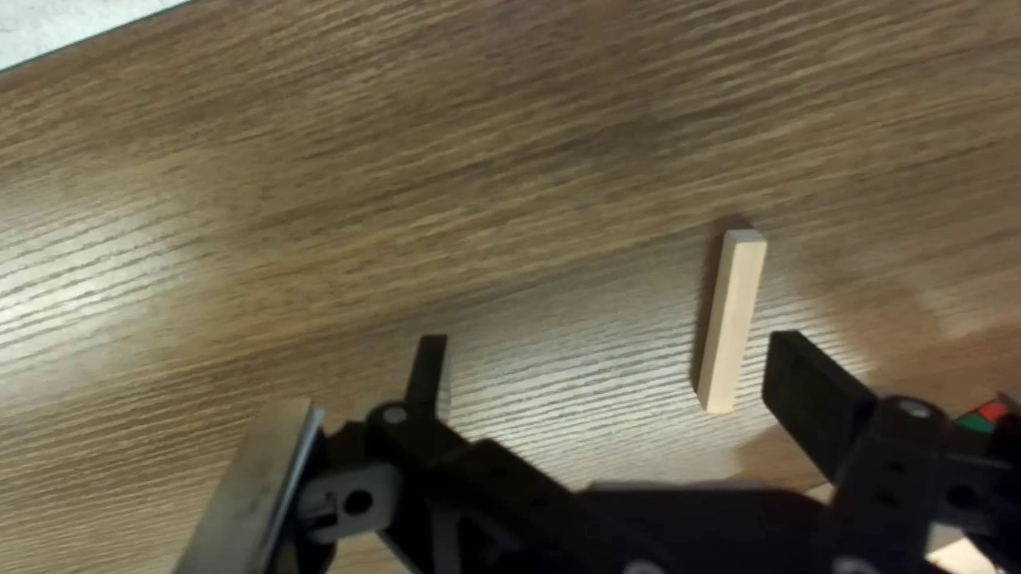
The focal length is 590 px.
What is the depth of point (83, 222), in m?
0.183
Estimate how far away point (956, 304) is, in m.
0.210
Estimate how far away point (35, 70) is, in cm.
16.1
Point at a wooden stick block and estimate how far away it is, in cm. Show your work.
Pixel: (743, 257)
Endpoints: (711, 317), (750, 324)
Size in the image = sqrt((750 - 711)**2 + (324 - 317)**2) = 40 px
True size ~ 1.3 cm
Depth = focal length * true size / size in the image = 590 * 1.3 / 40 = 19.2 cm
